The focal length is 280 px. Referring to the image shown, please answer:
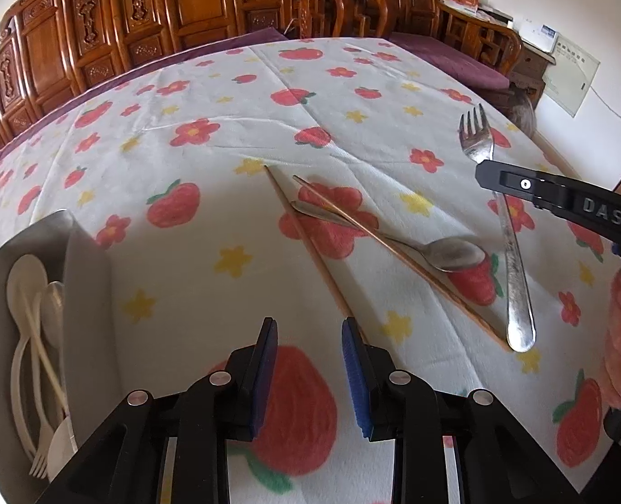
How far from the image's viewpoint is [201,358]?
0.475 ft

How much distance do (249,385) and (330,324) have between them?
8.6 cm

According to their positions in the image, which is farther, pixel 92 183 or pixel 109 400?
pixel 92 183

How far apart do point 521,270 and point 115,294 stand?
0.26 meters

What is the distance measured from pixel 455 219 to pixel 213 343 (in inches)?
7.84

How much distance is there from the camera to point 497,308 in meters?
0.16

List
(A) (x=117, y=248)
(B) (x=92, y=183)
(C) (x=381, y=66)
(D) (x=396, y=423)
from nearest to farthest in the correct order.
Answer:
(D) (x=396, y=423), (A) (x=117, y=248), (B) (x=92, y=183), (C) (x=381, y=66)

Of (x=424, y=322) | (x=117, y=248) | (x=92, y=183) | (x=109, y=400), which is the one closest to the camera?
(x=109, y=400)

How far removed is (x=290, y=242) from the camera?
0.618 ft

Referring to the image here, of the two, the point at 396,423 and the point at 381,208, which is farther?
the point at 381,208

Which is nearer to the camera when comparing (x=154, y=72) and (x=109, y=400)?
(x=109, y=400)

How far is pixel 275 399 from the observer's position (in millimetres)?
134

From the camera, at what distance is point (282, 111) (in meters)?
0.28

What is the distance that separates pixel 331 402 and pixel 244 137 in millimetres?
242

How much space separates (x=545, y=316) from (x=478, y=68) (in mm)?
1016

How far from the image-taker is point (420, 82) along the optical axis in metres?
0.36

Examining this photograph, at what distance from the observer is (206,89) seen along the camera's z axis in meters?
0.32

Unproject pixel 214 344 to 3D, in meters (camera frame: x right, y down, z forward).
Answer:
(-0.056, 0.054, 0.150)

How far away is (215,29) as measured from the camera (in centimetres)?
79.2

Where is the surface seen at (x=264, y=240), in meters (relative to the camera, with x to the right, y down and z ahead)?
(-0.032, -0.008, 0.189)

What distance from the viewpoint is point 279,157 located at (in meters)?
0.24

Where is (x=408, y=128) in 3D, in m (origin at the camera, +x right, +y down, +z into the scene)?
(0.108, -0.138, 0.274)

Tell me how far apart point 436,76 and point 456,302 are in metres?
0.43
